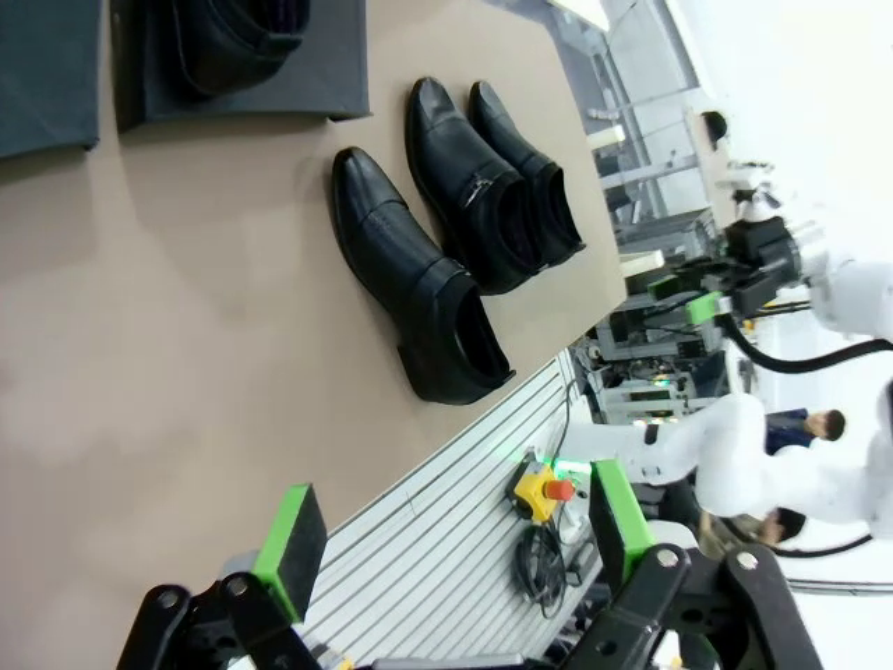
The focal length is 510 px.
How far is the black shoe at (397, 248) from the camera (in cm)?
49.5
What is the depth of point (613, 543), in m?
0.105
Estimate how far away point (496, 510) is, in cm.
82.7
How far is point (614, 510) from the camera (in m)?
0.108
